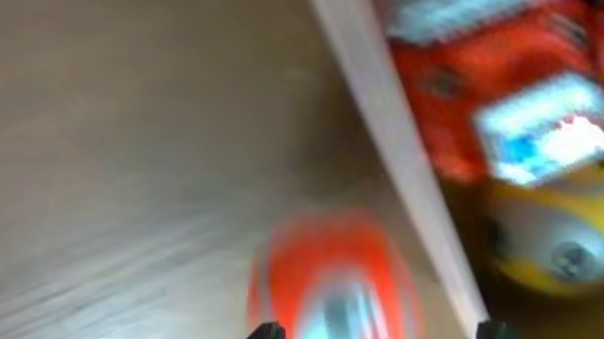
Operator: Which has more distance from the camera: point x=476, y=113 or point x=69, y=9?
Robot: point x=69, y=9
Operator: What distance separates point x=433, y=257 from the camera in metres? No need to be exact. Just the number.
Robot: 0.15
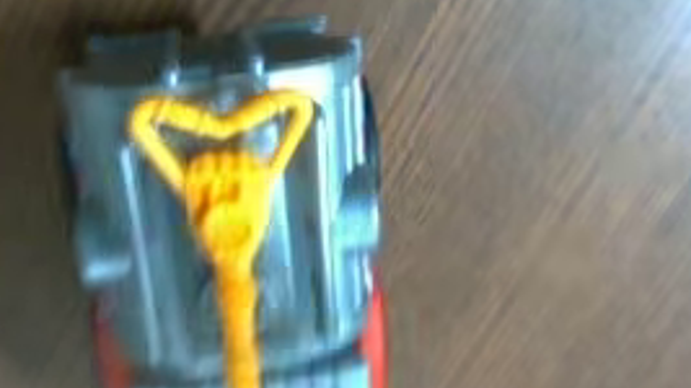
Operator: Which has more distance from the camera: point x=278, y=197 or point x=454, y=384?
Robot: point x=454, y=384
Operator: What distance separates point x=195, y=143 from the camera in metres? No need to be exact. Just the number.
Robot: 0.12
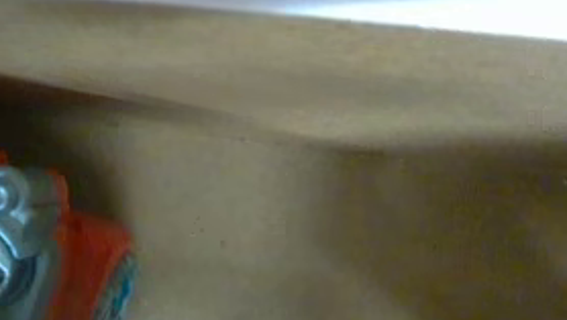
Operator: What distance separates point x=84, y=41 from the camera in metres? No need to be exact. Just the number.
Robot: 0.06
